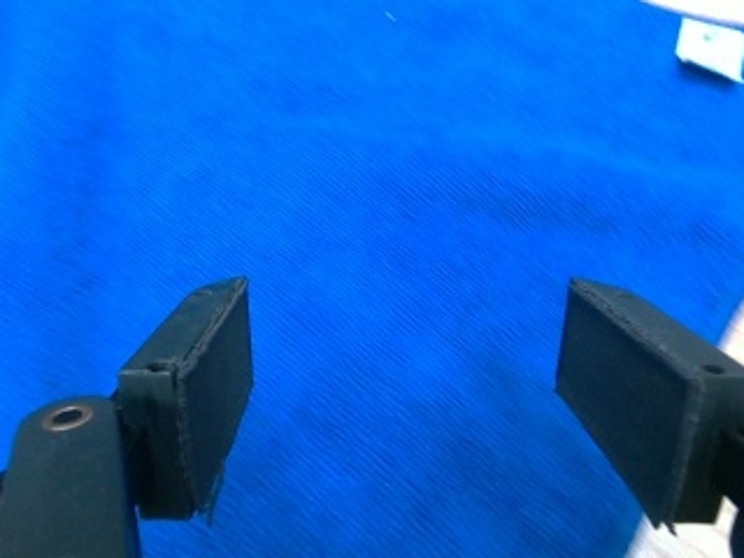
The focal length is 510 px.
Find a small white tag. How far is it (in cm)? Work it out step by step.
Location: (712, 45)
Edges: (677, 41), (742, 57)
Apparent size = √((742 - 677)² + (57 - 41)²) = 67 px
Real size ≈ 2.3 cm
Distance = focal length × real size / apparent size = 510 × 2.3 / 67 = 17.5 cm
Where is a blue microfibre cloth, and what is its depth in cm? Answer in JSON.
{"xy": [405, 156], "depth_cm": 16.0}
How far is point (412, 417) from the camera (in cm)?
12.2
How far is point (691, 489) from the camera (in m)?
0.069
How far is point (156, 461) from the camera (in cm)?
6.7
